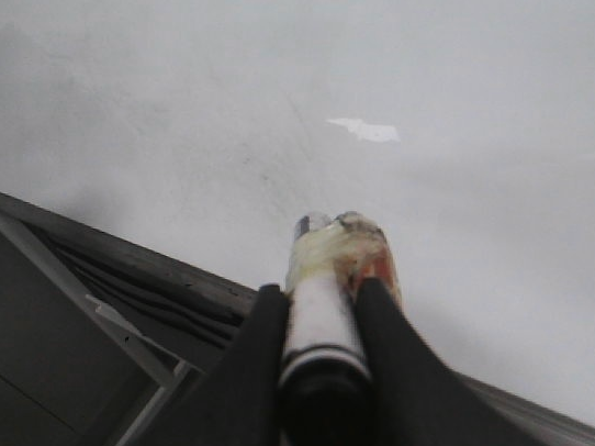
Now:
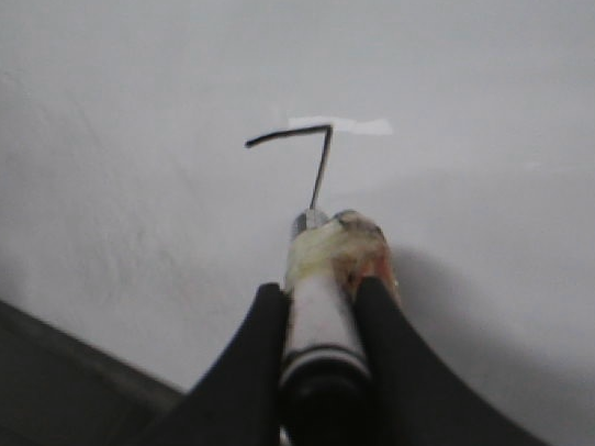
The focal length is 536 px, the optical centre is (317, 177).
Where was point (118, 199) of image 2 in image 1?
[239, 145]
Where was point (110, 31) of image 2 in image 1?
[254, 13]
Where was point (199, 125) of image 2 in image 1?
[323, 88]
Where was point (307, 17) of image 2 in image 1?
[427, 13]
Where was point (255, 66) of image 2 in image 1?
[378, 46]
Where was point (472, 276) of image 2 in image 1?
[532, 198]
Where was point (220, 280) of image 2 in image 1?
[323, 208]
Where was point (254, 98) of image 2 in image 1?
[374, 69]
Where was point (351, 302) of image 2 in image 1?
on the gripper
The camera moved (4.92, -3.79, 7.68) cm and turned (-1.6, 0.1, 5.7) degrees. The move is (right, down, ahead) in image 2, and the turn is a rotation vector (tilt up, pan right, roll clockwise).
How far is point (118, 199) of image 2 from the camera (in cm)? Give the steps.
Same point in image 1: (239, 145)
Lens distortion: small
Without the rotation = (239, 145) rotated by (1.6, -0.1, -5.7) degrees = (234, 138)
Disparity in x = 234 − 118 = 116 px
Pixels from centre = 234 − 317 = -83 px
Depth = (focal length × move right − pixels from centre × move ahead) ÷ disparity = (536 × 4.92 − (-83) × 7.68) ÷ 116 = (2637.12 − (-637.44)) ÷ 116 = 3274.56 ÷ 116 = 28.2 cm
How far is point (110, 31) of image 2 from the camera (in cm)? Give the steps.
Same point in image 1: (254, 13)
Lens distortion: small
Without the rotation = (254, 13) rotated by (1.6, -0.1, -5.7) degrees = (236, 4)
Disparity in x = 236 − 110 = 126 px
Pixels from centre = 236 − 317 = -81 px
Depth = (focal length × move right − pixels from centre × move ahead) ÷ disparity = (536 × 4.92 − (-81) × 7.68) ÷ 126 = (2637.12 − (-622.08)) ÷ 126 = 3259.2 ÷ 126 = 25.9 cm
